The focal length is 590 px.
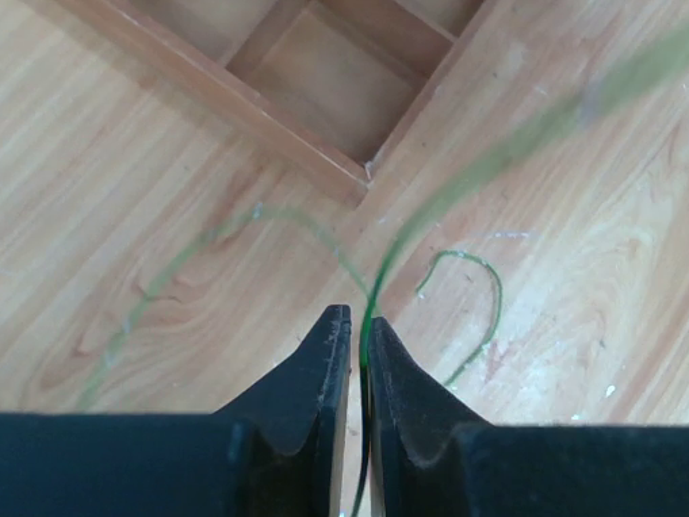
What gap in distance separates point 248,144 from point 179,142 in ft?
0.117

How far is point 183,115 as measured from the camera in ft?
1.014

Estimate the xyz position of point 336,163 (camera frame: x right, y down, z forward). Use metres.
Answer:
(-0.004, -0.044, 0.268)

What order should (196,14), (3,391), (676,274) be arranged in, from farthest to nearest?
1. (676,274)
2. (196,14)
3. (3,391)

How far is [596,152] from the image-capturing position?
343 millimetres

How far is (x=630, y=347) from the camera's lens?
0.329m

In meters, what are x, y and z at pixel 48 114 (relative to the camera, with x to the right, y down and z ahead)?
(-0.151, -0.073, 0.299)

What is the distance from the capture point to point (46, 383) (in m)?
0.282

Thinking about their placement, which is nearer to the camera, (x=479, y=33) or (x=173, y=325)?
(x=173, y=325)

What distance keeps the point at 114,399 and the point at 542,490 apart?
287 mm

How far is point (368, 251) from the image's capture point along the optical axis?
1.030 ft

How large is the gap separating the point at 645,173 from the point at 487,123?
10.3cm

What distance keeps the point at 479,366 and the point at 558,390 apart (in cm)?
4.7

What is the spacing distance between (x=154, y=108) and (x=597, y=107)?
0.839 ft

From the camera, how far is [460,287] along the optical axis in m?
0.319

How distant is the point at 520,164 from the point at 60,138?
0.816 feet

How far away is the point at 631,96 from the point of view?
352 mm

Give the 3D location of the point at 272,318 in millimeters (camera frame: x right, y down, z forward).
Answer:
(-37, 31, 302)

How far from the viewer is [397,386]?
9.5 cm

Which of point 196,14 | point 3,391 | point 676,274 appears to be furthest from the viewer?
point 676,274

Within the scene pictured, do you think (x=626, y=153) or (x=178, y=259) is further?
(x=626, y=153)

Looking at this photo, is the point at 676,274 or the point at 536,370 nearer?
the point at 536,370

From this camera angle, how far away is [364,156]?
31.6cm
